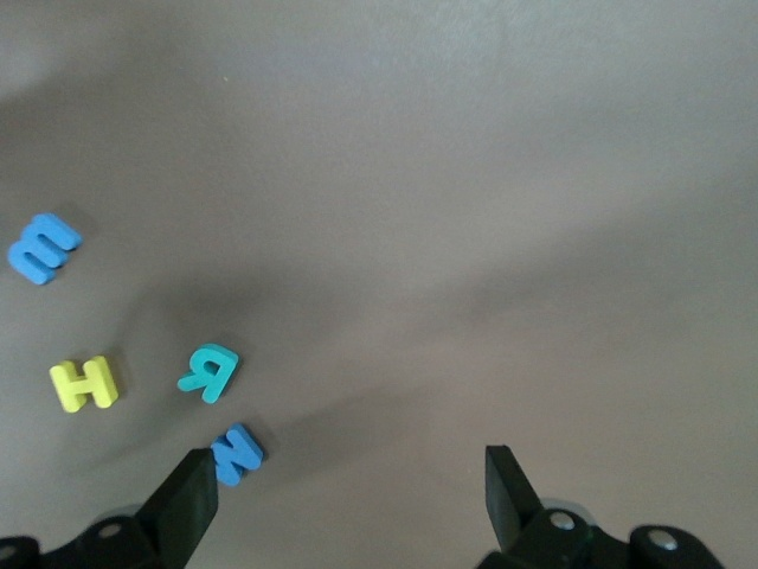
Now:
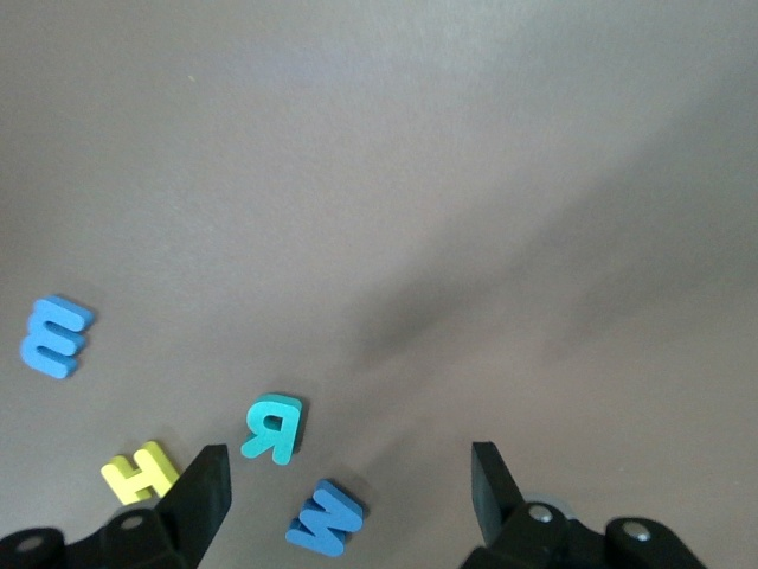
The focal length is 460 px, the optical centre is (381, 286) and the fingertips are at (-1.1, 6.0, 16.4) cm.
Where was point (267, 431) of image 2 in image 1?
[204, 373]
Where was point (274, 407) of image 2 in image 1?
[215, 355]
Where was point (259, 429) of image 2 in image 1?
[198, 370]
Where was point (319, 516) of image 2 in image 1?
[226, 451]
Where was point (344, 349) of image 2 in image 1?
[291, 320]
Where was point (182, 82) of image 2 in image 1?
[212, 78]
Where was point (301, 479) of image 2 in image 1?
[220, 418]
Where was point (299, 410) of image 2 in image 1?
[235, 363]
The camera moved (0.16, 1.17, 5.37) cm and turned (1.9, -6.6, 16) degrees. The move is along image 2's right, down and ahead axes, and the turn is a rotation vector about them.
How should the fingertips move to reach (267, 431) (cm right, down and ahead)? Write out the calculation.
Same point in image 1: (204, 373)
Lens distortion: small
Corrected for the turn = (204, 373) rotated by (-1.9, 6.6, -16) degrees = (292, 423)
Parallax in x = 292 - 267 = 25 px
Pixels from centre = 292 - 381 = -89 px
Depth = (focal length * move right - pixels from centre * move ahead) / parallax = (460 * 0.16 - (-89) * 5.37) / 25 = (73.6 - (-477.93)) / 25 = 551.53 / 25 = 22.1 cm
Right of the camera = (x - centre x) * depth / focal length = (267 - 381) * 22.1 / 460 = -5.5 cm
Down from the camera = (y - centre y) * depth / focal length = (431 - 286) * 22.1 / 460 = 7.0 cm
Offset = (right, down, depth) - fingertips = (-5.5, 7.0, 22.1) - (-1.1, 6.0, 16.4) = (-4.4, 1.0, 5.7) cm
Between the fingers? no
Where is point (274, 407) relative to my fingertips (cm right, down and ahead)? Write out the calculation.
Same point in image 1: (215, 355)
Lens distortion: small
Corrected for the turn = (215, 355) rotated by (-1.9, 6.6, -16) degrees = (298, 403)
Parallax in x = 298 - 274 = 24 px
Pixels from centre = 298 - 381 = -83 px
Depth = (focal length * move right - pixels from centre * move ahead) / parallax = (460 * 0.16 - (-83) * 5.37) / 24 = (73.6 - (-445.71)) / 24 = 519.31 / 24 = 21.6 cm
Right of the camera = (x - centre x) * depth / focal length = (274 - 381) * 21.6 / 460 = -5.0 cm
Down from the camera = (y - centre y) * depth / focal length = (407 - 286) * 21.6 / 460 = 5.7 cm
Offset = (right, down, depth) - fingertips = (-5.0, 5.7, 21.6) - (-1.1, 6.0, 16.4) = (-3.9, -0.3, 5.2) cm
Between the fingers? no
